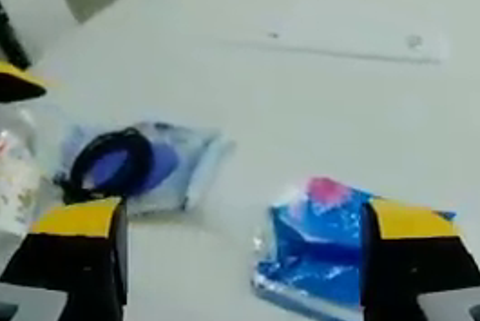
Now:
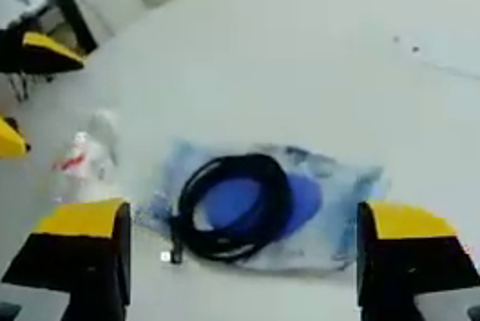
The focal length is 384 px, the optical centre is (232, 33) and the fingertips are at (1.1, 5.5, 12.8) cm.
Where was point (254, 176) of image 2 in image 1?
[126, 147]
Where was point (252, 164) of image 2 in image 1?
[126, 138]
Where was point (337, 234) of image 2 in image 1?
[182, 185]
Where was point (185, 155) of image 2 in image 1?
[78, 136]
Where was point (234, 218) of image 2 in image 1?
[108, 177]
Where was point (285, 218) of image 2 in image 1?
[145, 175]
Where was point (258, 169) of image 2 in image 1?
[129, 141]
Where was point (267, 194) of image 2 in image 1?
[132, 158]
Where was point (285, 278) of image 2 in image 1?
[145, 222]
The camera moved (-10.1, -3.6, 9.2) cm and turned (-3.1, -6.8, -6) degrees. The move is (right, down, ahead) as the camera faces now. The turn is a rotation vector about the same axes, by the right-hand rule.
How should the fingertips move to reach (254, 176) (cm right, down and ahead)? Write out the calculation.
Match in image 1: (126, 147)
Lens distortion: too large to triangulate
Depth ≈ 33.1 cm
Right of the camera ≈ 2.0 cm
Down from the camera ≈ 13.0 cm
From the fingertips = (right, down, depth) - fingertips = (2.0, 13.0, 33.1) - (1.1, 5.5, 12.8) = (0.9, 7.5, 20.3) cm
If I closed now, would that point be between the fingertips? no
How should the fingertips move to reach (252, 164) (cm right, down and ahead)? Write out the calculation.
Match in image 1: (126, 138)
Lens distortion: too large to triangulate
Depth ≈ 34.0 cm
Right of the camera ≈ 1.8 cm
Down from the camera ≈ 12.1 cm
From the fingertips = (right, down, depth) - fingertips = (1.8, 12.1, 34.0) - (1.1, 5.5, 12.8) = (0.7, 6.6, 21.2) cm
If I closed now, would that point be between the fingertips? no
